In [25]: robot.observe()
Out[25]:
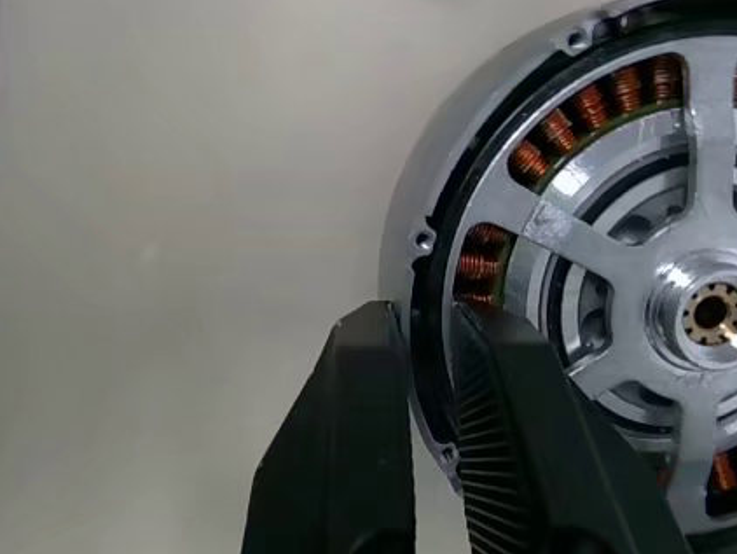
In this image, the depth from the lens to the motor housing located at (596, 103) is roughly 10.4 cm.
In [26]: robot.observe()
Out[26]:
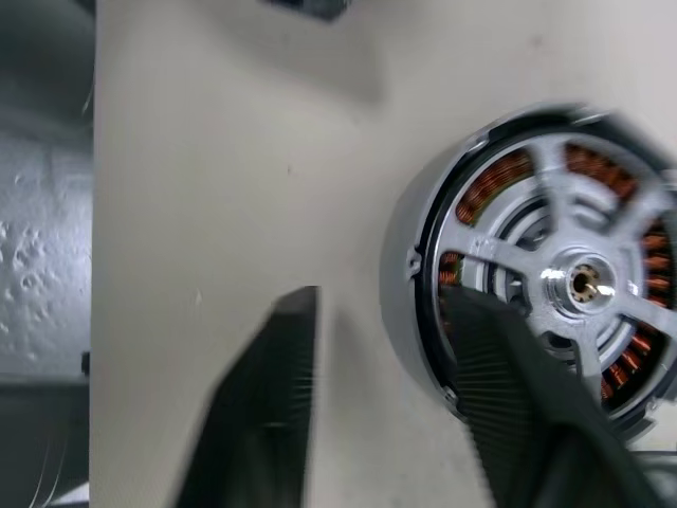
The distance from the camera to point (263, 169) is 12.3 cm.
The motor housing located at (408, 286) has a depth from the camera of 11.3 cm.
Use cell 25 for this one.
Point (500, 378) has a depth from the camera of 7.4 cm.
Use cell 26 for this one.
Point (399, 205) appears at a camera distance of 12.9 cm.
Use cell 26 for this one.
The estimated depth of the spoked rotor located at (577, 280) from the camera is 11.3 cm.
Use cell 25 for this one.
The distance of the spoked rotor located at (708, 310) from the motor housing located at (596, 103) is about 3.5 cm.
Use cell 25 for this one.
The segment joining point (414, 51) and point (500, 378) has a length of 7.4 cm.
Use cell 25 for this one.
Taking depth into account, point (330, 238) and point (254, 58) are 3.4 cm apart.
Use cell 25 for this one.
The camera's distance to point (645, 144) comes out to 10.3 cm.
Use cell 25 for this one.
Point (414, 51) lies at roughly 12.5 cm from the camera.
